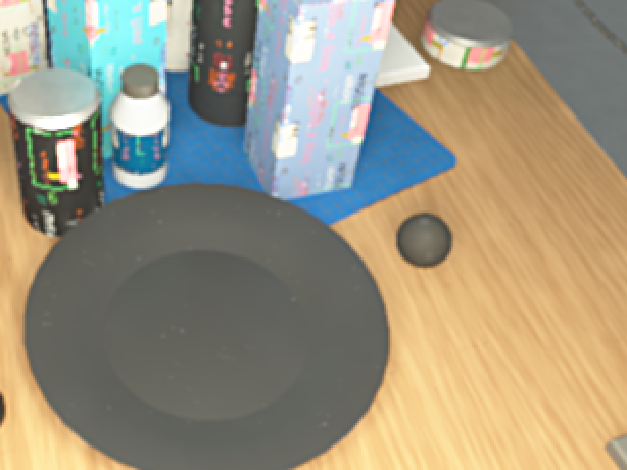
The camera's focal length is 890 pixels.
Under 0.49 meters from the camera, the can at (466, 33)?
nope
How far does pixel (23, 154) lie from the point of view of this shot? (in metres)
0.615 meters
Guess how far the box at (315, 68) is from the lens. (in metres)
0.641 meters
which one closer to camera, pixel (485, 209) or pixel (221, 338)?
pixel (221, 338)
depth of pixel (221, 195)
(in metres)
0.703 meters
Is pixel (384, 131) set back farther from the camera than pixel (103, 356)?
yep
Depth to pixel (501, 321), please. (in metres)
0.689 meters
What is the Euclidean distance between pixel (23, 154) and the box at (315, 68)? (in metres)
0.220 meters
